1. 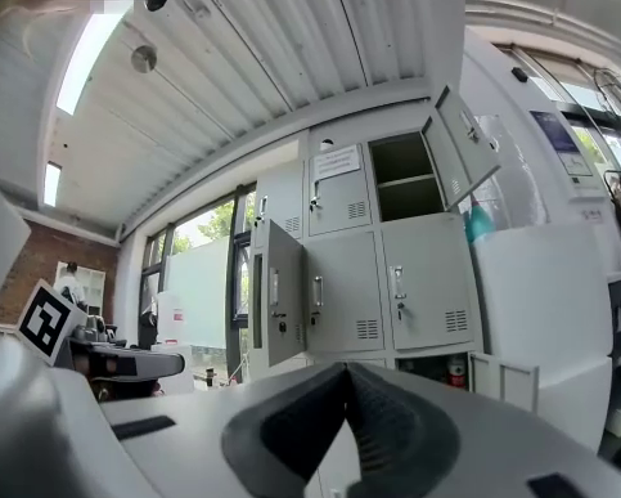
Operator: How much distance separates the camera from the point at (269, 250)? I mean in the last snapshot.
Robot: Approximately 56.4 cm.
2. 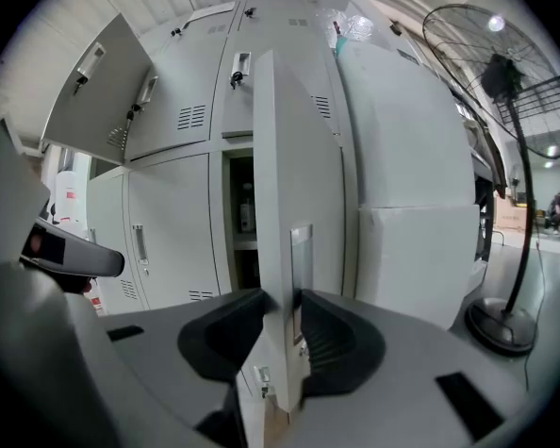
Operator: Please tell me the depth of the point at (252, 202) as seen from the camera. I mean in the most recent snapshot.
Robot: The camera is 49.7 cm from the point at (252, 202).
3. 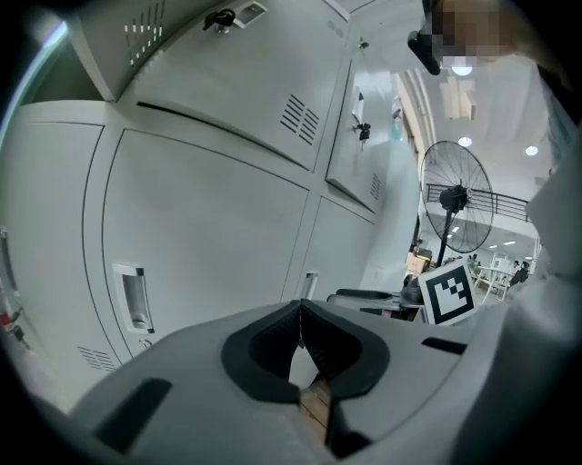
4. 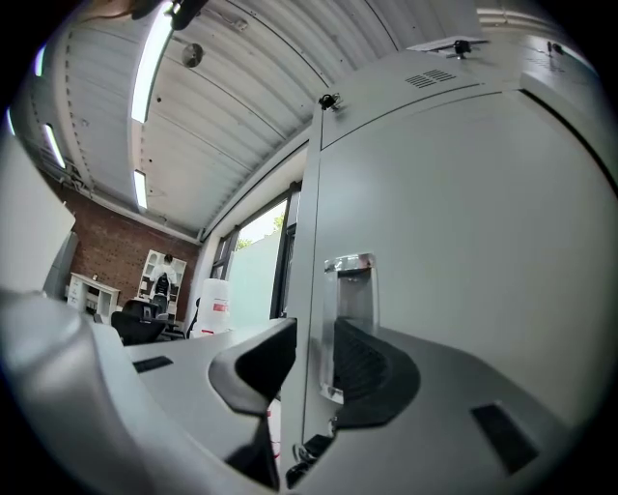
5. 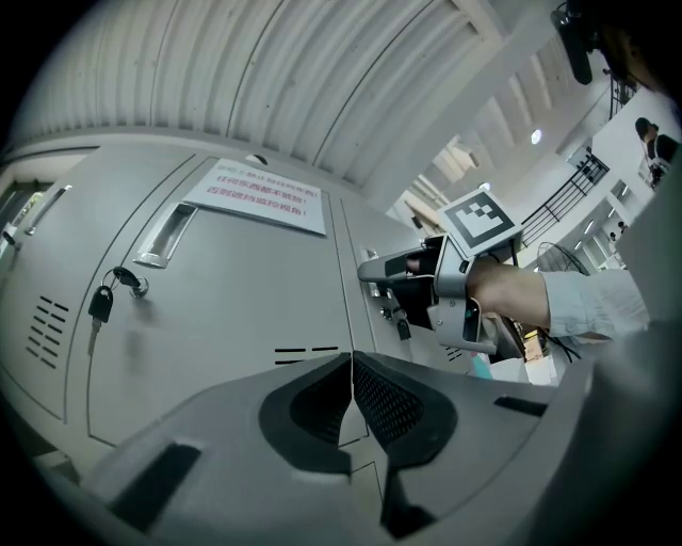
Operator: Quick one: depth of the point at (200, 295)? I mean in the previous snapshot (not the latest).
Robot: It's roughly 267.0 cm from the lens.
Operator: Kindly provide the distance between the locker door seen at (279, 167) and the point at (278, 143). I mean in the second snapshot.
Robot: Somewhere around 1.7 cm.
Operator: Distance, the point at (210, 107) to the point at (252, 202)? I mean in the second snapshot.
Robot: About 31.6 cm apart.
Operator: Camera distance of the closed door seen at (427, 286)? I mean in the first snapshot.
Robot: About 53.7 cm.
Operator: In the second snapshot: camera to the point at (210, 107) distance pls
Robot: Close to 25.6 cm.
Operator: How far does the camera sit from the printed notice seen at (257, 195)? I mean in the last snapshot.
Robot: Around 21.9 cm.
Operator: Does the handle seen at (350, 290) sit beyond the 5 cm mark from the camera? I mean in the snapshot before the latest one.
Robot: yes
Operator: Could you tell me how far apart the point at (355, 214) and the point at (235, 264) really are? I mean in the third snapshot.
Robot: Around 28.1 cm.
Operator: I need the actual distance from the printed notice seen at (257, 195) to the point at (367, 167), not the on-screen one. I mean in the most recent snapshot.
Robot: 137.2 cm
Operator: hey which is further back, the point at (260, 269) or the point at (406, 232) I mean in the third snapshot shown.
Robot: I think the point at (406, 232).
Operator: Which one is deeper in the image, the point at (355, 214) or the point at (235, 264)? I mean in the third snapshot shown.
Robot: The farther one is the point at (355, 214).
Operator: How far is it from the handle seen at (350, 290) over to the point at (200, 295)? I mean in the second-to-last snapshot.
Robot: Around 371.3 cm.
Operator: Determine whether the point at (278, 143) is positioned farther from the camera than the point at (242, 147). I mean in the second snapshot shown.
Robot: no
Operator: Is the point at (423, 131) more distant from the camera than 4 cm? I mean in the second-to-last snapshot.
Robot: yes
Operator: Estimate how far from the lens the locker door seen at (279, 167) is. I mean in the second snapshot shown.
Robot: It's about 9.2 cm away.
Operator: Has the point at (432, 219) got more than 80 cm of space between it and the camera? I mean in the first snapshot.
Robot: no
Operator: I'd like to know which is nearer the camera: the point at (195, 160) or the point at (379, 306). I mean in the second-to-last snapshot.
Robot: The point at (379, 306), by the look of it.
